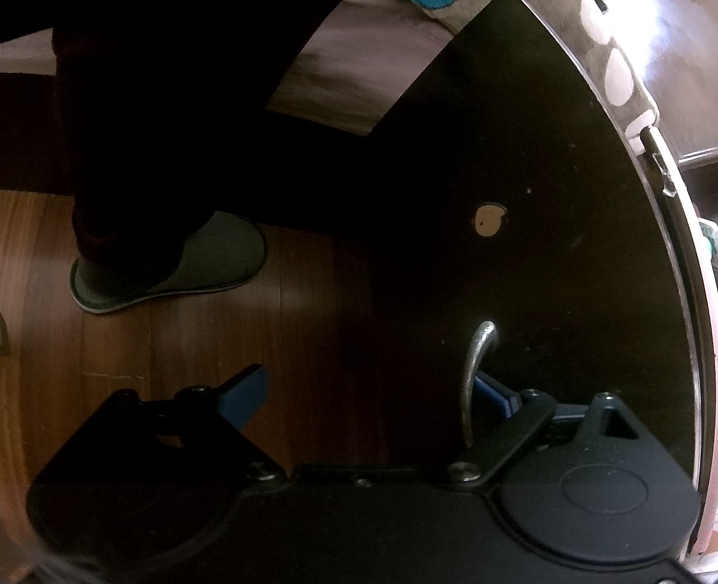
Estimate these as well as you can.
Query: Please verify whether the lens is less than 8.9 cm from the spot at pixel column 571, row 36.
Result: Nope
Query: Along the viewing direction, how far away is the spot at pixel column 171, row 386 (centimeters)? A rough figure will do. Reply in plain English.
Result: I'd estimate 34 cm.
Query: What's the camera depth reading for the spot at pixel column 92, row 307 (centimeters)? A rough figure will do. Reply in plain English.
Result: That's 30 cm.
